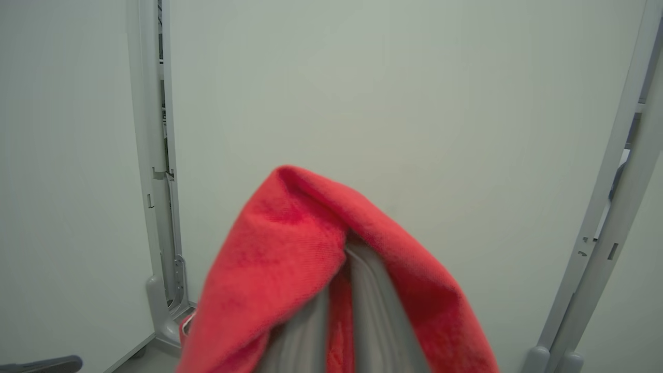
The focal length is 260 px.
(1) How far is point (77, 154) from me, looking through this camera?
(A) 0.247 m (B) 0.452 m (C) 1.517 m (D) 0.828 m
Solution: B
(2) How far is point (249, 85) from me, looking through this camera?
(A) 0.362 m (B) 0.143 m (C) 0.228 m (D) 0.575 m
Solution: D
(3) How far is point (388, 38) from me, looking through this camera?
(A) 1.120 m (B) 1.722 m (C) 0.474 m (D) 0.729 m
Solution: C
(4) How far is point (184, 182) from me, looking through this camera?
(A) 1.367 m (B) 0.705 m (C) 0.188 m (D) 0.364 m
Solution: B
(5) How far is point (390, 87) from me, looking through this camera?
(A) 0.274 m (B) 0.914 m (C) 0.150 m (D) 0.500 m
Solution: D
(6) How far is point (167, 316) from me, looking through this camera?
(A) 0.315 m (B) 0.670 m
Solution: B
(7) Can you tell how far point (317, 63) is from the camera?
(A) 0.883 m (B) 0.522 m
Solution: B
